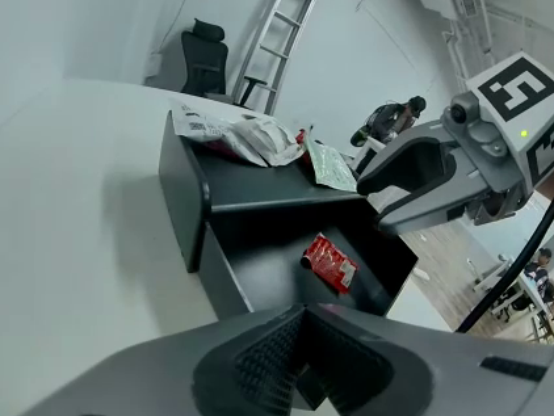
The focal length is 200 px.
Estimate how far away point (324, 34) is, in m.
1.948
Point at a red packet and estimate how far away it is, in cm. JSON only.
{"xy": [330, 261], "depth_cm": 22.9}
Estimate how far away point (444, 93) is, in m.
3.717
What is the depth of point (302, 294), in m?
0.188
